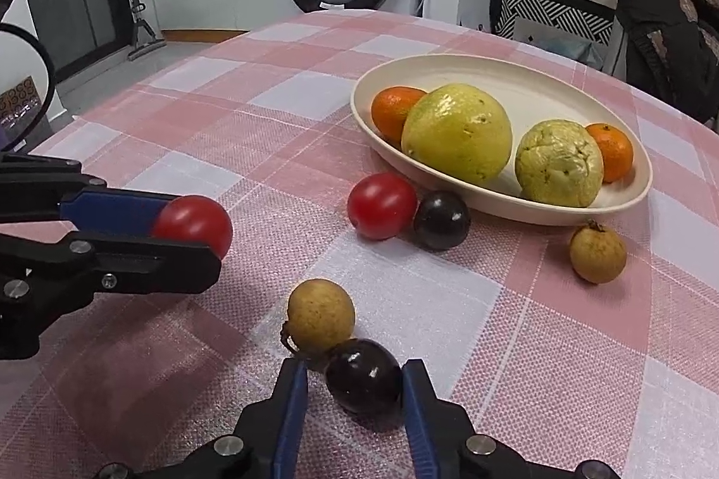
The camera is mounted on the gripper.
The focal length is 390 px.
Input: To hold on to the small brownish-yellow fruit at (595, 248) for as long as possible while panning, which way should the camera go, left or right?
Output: Right
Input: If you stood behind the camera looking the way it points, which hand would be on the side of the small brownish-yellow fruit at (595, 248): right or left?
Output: Right
